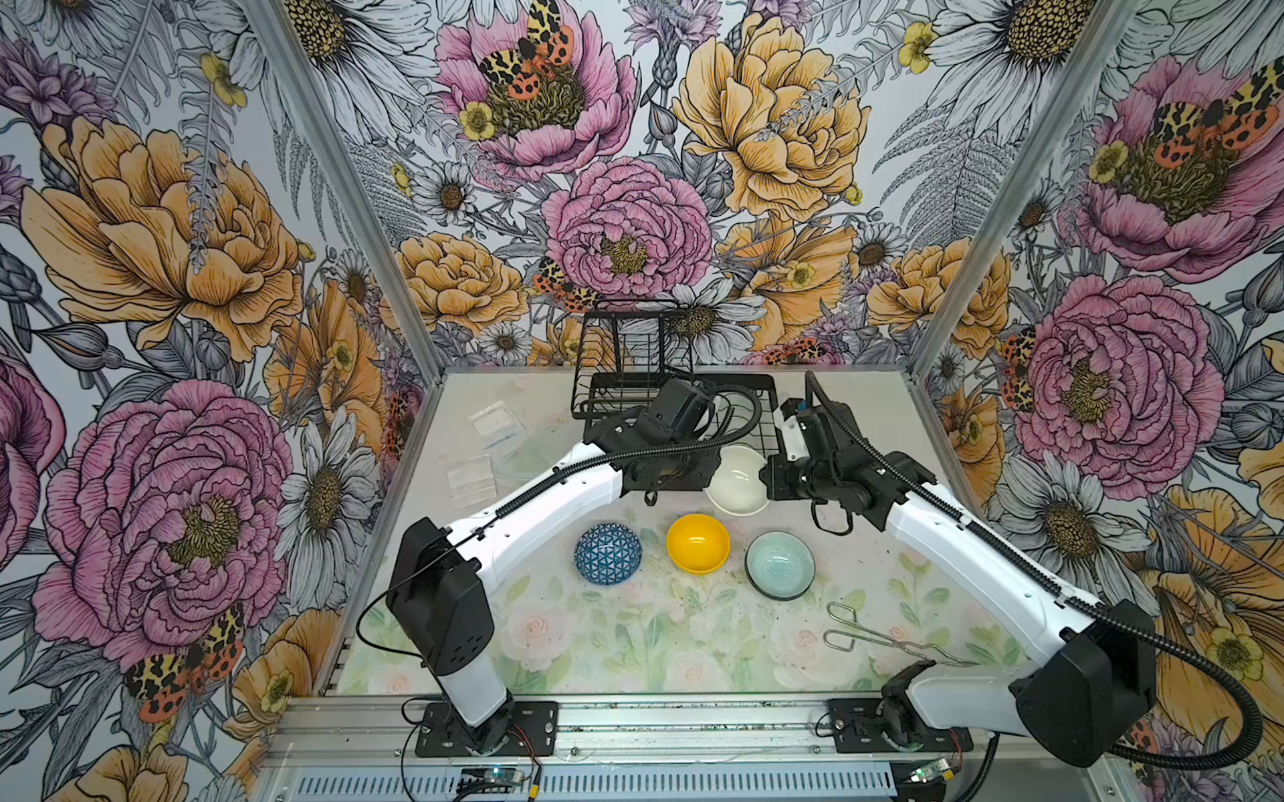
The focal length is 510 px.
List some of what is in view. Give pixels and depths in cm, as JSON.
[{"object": "yellow bowl", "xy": [699, 544], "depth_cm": 92.4}, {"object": "blue patterned bowl", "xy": [608, 554], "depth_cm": 92.2}, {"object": "metal tongs", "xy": [846, 641], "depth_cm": 83.9}, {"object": "clear square plastic packet", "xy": [497, 429], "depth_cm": 112.2}, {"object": "clear ribbed plastic packet", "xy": [475, 469], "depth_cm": 105.9}]
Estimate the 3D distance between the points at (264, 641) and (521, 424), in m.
0.564
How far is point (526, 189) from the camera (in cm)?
93.9
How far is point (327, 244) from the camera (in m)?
0.876
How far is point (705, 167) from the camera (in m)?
0.917
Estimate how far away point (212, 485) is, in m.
0.647
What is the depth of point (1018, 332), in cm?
94.5
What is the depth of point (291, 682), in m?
0.784
